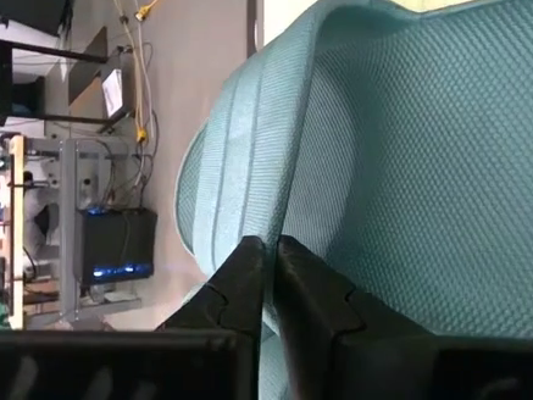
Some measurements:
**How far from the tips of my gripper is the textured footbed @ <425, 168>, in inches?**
About 2.2 in straight-line.

